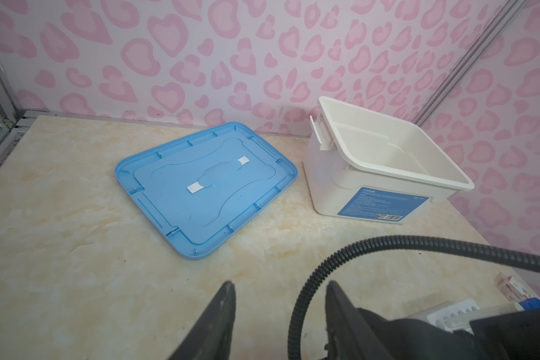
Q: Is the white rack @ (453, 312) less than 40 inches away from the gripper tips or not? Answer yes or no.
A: Yes.
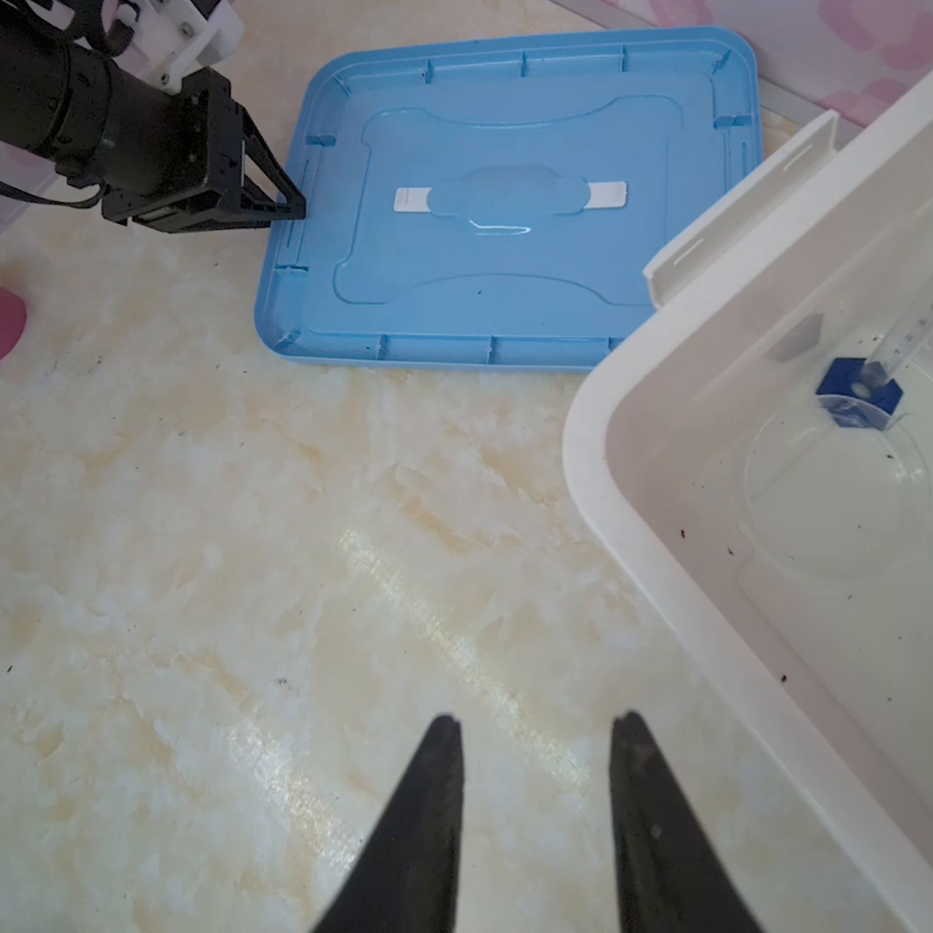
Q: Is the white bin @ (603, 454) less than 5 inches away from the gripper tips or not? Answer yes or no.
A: Yes.
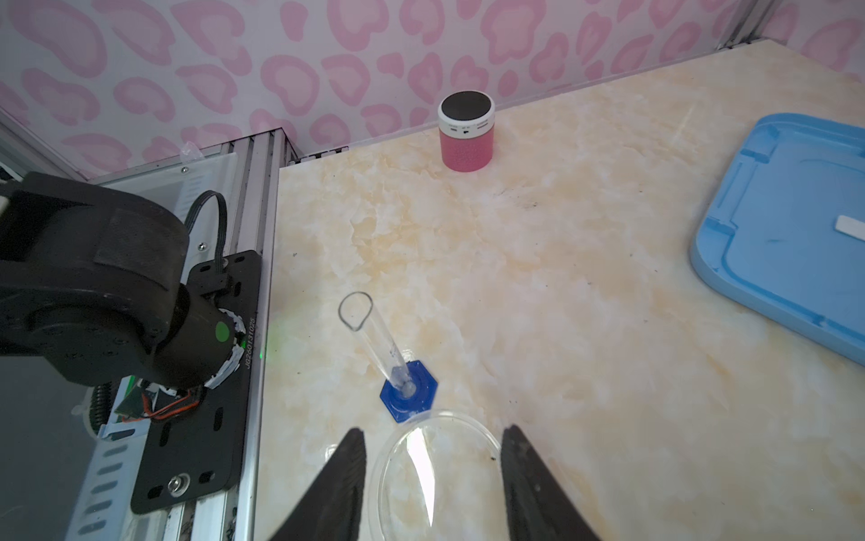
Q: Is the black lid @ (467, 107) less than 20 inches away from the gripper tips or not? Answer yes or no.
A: Yes.
